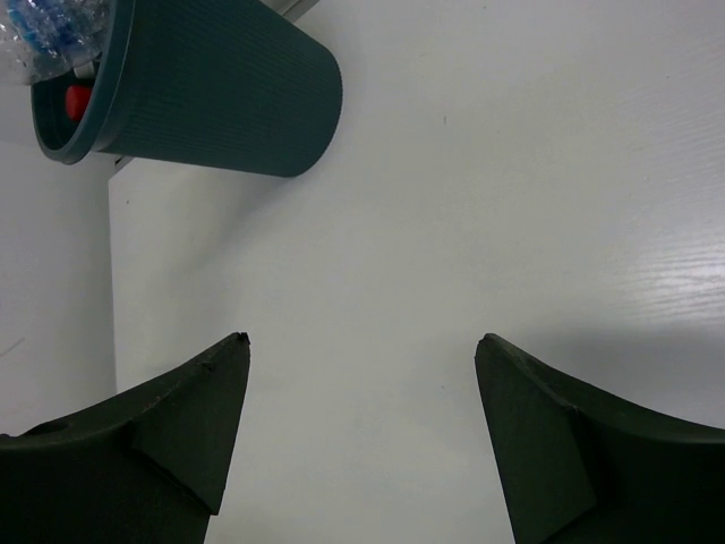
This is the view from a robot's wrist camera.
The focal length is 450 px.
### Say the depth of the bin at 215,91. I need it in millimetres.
Maybe 391mm.

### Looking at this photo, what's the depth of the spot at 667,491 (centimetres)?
Close to 6cm.

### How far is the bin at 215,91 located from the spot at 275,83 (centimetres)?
Around 7cm.

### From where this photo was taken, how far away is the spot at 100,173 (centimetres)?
It's 105cm away.

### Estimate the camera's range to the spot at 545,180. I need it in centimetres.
Roughly 35cm from the viewpoint.

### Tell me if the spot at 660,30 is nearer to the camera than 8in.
no

